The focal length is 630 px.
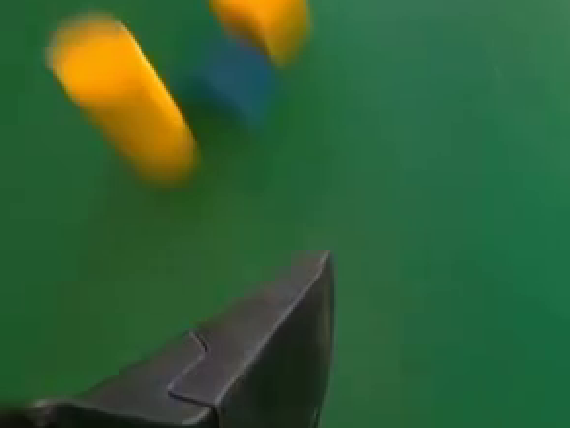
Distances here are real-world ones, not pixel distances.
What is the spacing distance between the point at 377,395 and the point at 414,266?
0.051 m

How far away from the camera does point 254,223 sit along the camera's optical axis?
0.273 m

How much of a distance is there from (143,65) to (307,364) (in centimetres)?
18.1

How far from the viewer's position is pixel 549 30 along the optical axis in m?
0.279

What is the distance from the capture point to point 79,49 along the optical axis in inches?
9.54

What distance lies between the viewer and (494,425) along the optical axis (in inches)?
8.74

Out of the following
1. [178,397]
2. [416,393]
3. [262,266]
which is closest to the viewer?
[178,397]

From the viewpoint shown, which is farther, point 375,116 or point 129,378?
point 375,116

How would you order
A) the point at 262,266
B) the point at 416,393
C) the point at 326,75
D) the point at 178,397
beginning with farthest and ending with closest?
the point at 326,75
the point at 262,266
the point at 416,393
the point at 178,397

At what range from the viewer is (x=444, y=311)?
0.241 metres

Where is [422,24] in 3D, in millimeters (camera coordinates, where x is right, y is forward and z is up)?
(66, 295, 91)

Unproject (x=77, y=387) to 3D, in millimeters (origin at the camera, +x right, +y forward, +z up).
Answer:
(-75, 262, -64)

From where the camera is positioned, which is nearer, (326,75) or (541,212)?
(541,212)

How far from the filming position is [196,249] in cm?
27.4

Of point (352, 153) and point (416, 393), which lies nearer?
point (416, 393)

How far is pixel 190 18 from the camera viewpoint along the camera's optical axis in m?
0.323

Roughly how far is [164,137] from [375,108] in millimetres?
90

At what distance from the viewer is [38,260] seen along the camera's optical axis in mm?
287

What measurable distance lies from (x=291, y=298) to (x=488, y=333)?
17.0 cm

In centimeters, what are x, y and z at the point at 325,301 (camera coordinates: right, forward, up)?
(0.6, 9.7, -1.3)

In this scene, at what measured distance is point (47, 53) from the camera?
1.087 feet

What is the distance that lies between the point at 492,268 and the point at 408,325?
40 mm

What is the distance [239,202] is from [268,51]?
2.78 inches
